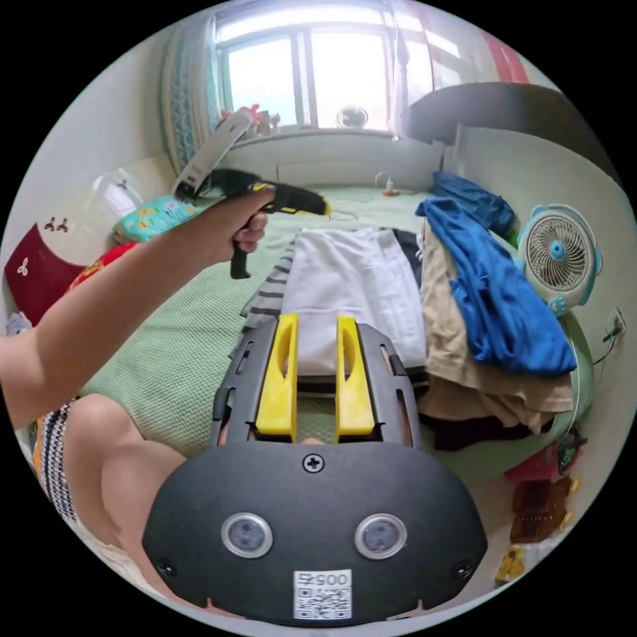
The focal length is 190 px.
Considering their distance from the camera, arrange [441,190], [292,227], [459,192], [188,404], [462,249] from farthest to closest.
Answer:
1. [441,190]
2. [459,192]
3. [292,227]
4. [188,404]
5. [462,249]

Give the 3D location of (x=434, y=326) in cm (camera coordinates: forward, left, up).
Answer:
(14.7, -10.1, -0.4)

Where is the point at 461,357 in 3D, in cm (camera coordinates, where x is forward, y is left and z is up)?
(12.4, -11.5, -2.9)

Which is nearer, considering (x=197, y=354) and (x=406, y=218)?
(x=197, y=354)

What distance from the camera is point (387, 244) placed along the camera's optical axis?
11.03 inches

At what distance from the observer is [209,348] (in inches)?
10.11

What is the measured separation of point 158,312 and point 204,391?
0.241m

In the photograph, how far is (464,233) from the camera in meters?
0.164

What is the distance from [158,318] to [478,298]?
1.646ft

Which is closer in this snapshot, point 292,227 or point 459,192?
point 292,227

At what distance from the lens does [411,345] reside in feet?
0.515

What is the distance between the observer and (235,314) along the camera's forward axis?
0.296m

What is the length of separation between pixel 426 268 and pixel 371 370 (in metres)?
0.208

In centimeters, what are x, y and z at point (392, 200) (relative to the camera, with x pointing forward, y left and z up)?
(74.0, -34.4, 57.7)

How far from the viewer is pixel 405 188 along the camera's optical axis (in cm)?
100.2

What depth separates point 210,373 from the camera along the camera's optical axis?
22.4cm

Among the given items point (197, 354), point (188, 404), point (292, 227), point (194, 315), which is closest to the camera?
point (188, 404)

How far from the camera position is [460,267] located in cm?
15.4

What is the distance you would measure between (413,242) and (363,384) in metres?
0.333

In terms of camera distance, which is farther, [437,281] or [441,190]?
[441,190]

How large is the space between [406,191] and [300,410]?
1274 millimetres

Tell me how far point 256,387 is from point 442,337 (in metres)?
0.144

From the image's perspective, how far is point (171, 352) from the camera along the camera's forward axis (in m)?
0.249
